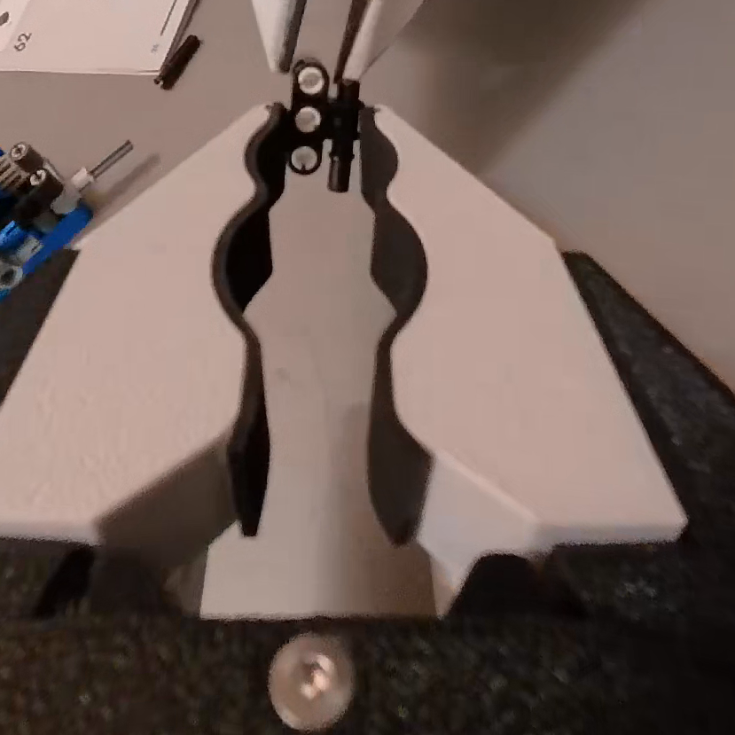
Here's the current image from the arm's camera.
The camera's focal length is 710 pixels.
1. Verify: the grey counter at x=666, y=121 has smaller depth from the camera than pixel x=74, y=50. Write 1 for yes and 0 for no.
1
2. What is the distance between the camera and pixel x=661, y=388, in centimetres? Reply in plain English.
Pixel x=661, y=388 appears at a camera distance of 8.2 centimetres.
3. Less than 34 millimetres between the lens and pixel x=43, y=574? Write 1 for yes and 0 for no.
0
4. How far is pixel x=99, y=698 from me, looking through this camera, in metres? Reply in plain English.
In camera coordinates, pixel x=99, y=698 has a depth of 0.055 metres.
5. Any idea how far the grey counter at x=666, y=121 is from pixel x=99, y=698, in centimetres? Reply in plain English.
A string stretched from the grey counter at x=666, y=121 to pixel x=99, y=698 would measure 18.5 centimetres.
